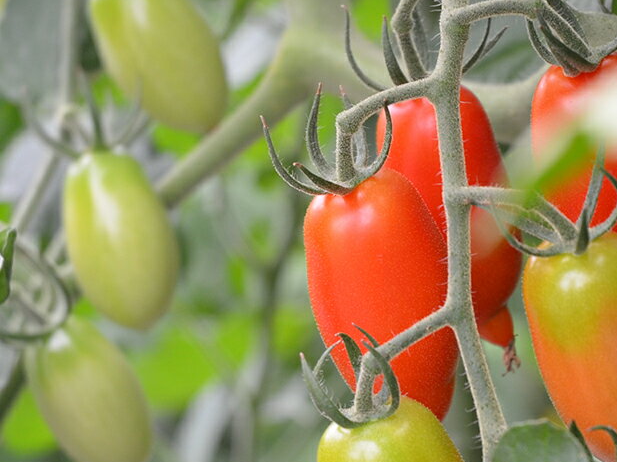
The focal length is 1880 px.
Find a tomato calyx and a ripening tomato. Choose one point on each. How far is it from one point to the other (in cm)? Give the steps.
Tomato calyx: pixel (568, 30), depth ~ 30.2 cm
Ripening tomato: pixel (481, 222), depth ~ 33.2 cm
Difference in the image plane ~ 3.3 cm
Depth difference = 33.2 - 30.2 = 3.0 cm
Total distance = sqrt(difference in the image plane**2 + depth difference**2) = sqrt(3.3**2 + 3.0**2) = 4.5 cm
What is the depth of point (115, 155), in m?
0.439
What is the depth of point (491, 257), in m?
0.336
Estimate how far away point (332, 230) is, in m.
0.316
